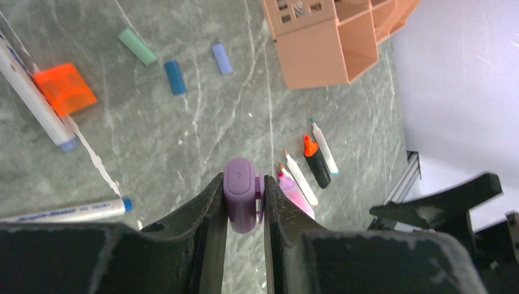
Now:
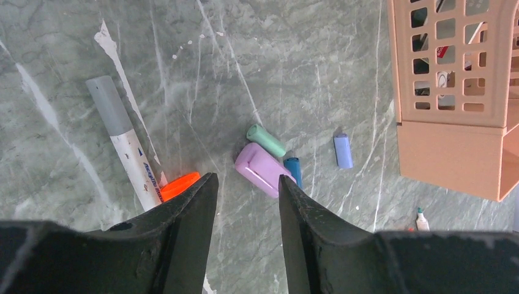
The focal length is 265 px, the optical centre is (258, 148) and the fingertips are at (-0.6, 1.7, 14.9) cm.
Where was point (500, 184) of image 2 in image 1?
[346, 67]
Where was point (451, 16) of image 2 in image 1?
out of view
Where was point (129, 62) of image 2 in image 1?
out of view
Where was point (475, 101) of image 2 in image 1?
[314, 1]
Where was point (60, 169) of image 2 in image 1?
out of view
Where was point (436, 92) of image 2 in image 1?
[291, 3]
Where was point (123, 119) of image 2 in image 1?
out of view
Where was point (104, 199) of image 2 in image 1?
out of view
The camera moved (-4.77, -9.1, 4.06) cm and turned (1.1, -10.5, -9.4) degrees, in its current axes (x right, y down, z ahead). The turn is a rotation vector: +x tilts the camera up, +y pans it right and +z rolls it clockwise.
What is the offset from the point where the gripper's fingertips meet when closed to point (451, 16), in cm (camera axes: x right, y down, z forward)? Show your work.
Same point in image 1: out of view, so can't triangulate
Depth by eye ≈ 20.6 cm
Right of the camera ≈ 15.2 cm
Down from the camera ≈ -10.4 cm
From the fingertips = (right, down, depth) - fingertips = (15.2, -10.4, 20.6) - (-0.6, 1.7, 14.9) = (15.8, -12.1, 5.7) cm
Between the fingers? no
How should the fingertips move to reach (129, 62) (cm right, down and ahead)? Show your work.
Same point in image 1: out of view, so can't triangulate
Depth by eye ≈ 14.5 cm
Right of the camera ≈ -7.2 cm
Down from the camera ≈ -4.8 cm
From the fingertips = (right, down, depth) - fingertips = (-7.2, -4.8, 14.5) - (-0.6, 1.7, 14.9) = (-6.6, -6.5, -0.4) cm
Between the fingers? no
